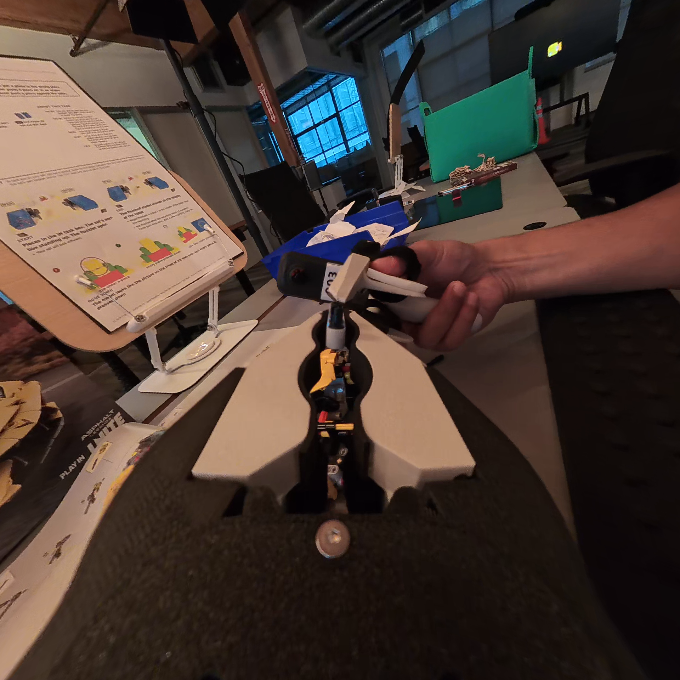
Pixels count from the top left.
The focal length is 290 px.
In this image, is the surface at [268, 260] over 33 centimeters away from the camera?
yes

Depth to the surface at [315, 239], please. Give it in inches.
25.3 inches

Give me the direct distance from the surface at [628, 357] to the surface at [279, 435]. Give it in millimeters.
269 millimeters

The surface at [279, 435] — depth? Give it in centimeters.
7.2 centimeters

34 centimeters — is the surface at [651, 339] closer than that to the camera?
yes

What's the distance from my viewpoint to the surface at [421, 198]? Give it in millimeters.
1147 millimeters

